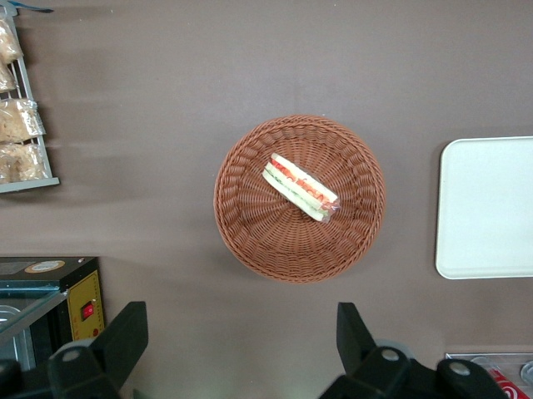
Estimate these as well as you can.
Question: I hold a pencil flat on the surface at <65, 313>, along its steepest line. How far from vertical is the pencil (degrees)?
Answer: about 8°

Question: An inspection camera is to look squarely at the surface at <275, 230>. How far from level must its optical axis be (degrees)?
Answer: about 87°

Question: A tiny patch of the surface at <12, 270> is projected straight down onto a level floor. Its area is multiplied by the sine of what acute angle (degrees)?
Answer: about 1°

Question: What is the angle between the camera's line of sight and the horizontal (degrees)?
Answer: about 80°

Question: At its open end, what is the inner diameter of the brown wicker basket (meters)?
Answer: about 0.274 metres

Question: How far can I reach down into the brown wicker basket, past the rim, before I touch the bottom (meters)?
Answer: about 0.048 metres

